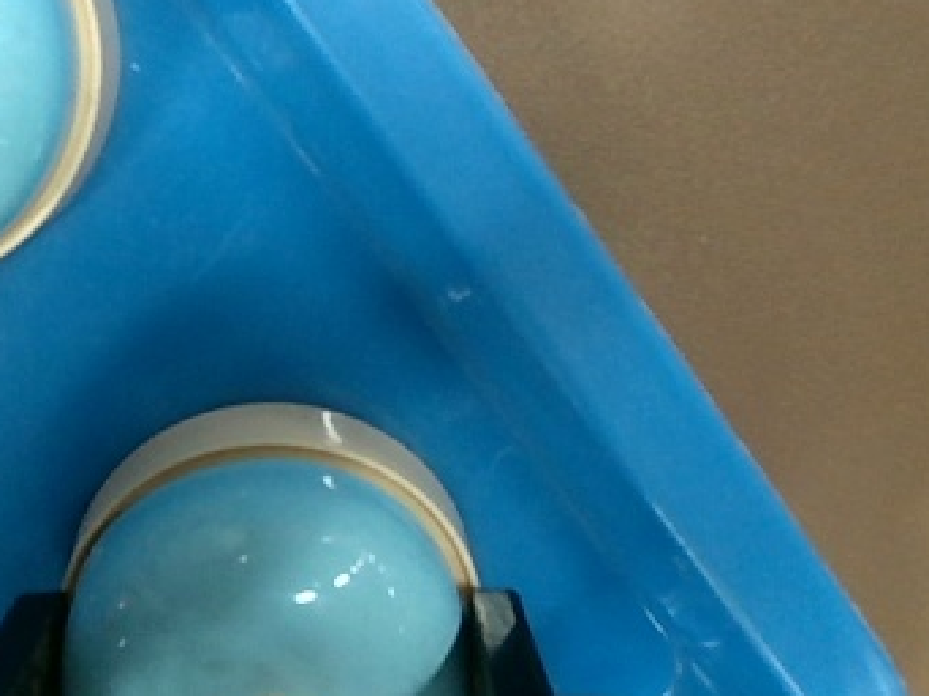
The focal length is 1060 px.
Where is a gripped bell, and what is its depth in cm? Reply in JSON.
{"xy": [262, 662], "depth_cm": 12.8}
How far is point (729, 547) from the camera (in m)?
0.130
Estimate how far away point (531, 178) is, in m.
0.118
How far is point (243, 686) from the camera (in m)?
0.128
